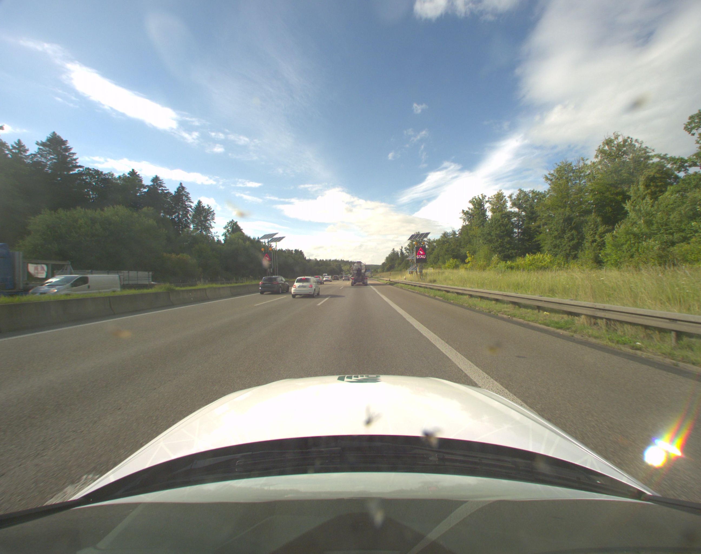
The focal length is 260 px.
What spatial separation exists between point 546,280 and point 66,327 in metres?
20.2

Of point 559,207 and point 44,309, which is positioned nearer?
point 44,309

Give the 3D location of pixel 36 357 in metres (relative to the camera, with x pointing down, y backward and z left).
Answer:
(1.61, -5.21, 6.33)

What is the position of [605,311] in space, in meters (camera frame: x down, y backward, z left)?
(0.82, -6.00, -5.73)

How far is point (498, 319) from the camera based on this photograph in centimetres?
852

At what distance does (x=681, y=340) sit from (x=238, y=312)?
41.9 ft

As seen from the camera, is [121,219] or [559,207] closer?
[121,219]

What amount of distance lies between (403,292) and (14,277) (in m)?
26.9

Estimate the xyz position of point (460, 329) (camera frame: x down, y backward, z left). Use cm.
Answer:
(145, -717, -288)

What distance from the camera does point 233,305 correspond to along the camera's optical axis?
14.6 meters

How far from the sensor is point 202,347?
18.9 ft

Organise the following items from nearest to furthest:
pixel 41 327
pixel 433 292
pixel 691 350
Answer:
pixel 691 350
pixel 41 327
pixel 433 292

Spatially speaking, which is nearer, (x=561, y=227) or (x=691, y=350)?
(x=691, y=350)

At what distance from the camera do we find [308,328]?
769 centimetres

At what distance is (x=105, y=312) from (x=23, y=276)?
44.7 feet

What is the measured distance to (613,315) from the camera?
5.79 m

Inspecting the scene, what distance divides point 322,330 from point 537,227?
69884mm

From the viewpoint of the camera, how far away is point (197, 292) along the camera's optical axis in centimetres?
1734

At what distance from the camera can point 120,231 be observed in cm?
3537

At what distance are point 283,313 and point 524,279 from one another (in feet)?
51.2

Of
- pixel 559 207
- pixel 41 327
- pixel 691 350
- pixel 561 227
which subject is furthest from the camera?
pixel 559 207

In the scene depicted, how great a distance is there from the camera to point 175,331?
7.57 m

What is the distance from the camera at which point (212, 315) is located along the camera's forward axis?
1046 cm
